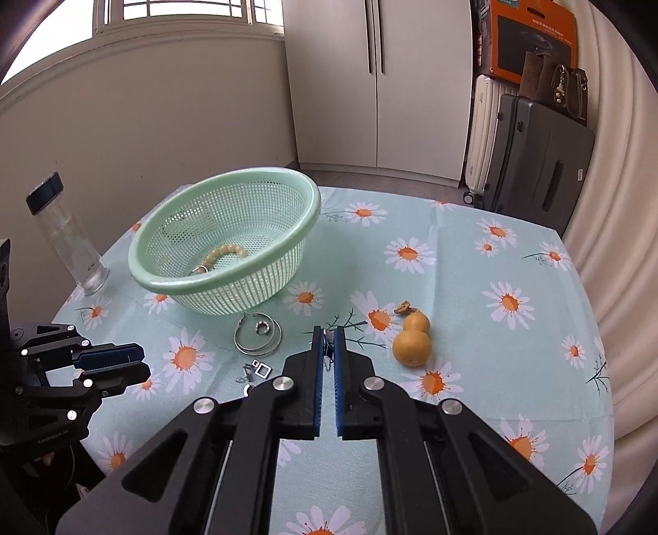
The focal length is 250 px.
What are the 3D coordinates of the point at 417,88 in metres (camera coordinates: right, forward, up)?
(0.465, 0.964, 0.941)

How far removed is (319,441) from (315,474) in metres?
0.026

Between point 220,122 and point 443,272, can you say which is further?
point 220,122

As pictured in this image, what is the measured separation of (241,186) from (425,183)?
128.3 cm

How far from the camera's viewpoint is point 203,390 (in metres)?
0.182

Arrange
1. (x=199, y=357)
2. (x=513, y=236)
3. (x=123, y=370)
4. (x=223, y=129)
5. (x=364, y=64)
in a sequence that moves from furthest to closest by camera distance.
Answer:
(x=364, y=64) → (x=223, y=129) → (x=513, y=236) → (x=199, y=357) → (x=123, y=370)

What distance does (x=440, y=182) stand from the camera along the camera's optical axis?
1.297 meters

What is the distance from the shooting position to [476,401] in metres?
0.156

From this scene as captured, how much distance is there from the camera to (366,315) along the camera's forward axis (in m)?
0.228

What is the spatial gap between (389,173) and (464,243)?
1236mm

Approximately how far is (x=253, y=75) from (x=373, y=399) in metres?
1.347

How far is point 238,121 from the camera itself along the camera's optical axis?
3.105 ft

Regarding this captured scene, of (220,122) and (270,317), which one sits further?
(220,122)

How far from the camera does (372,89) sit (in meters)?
1.049

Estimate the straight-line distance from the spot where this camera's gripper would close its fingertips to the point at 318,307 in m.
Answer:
0.110

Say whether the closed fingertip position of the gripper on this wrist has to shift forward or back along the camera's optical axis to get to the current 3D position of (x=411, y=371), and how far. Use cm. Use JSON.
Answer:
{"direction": "forward", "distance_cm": 5.5}

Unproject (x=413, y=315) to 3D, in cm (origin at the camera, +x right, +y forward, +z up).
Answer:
(7.3, 19.9, -3.5)

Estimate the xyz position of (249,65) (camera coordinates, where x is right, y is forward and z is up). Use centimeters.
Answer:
(-36.0, 84.5, 97.8)

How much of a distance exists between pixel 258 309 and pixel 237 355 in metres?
0.053

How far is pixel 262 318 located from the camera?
0.234 m

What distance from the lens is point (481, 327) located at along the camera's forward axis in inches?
8.02

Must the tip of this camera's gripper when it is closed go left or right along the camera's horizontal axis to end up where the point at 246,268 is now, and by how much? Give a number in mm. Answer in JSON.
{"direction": "left", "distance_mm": 57}

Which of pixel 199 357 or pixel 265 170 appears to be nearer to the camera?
pixel 199 357

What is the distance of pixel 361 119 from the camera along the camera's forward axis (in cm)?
119.8

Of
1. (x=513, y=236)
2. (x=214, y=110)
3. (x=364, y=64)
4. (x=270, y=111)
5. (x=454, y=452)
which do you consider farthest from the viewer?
(x=270, y=111)

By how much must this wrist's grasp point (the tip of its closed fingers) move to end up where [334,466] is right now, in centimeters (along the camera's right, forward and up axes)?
(0.5, 0.8, -9.6)

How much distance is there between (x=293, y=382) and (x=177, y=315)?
0.734 feet
